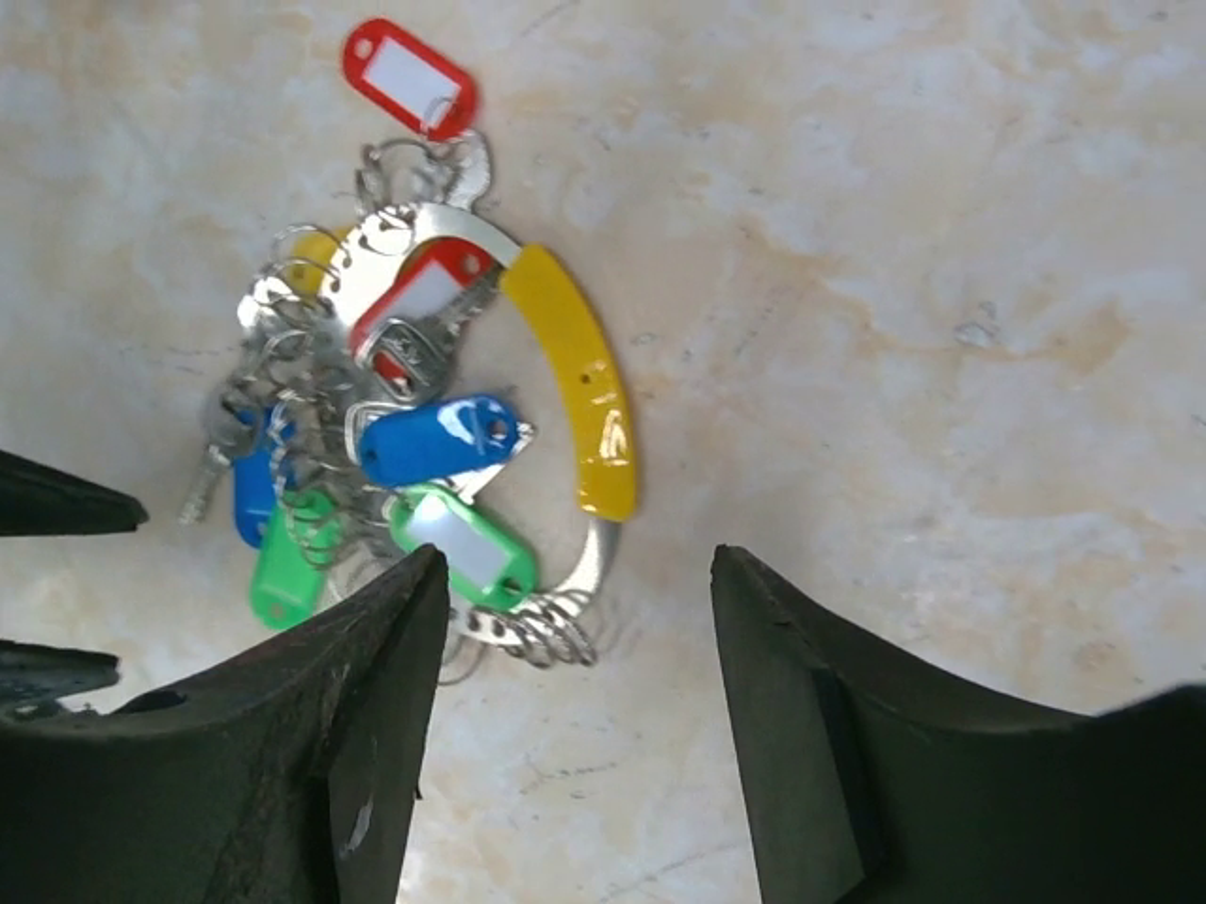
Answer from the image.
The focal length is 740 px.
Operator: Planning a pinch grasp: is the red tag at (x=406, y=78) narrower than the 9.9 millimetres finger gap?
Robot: No.
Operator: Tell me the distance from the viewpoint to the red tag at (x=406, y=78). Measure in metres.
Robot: 0.217 metres.
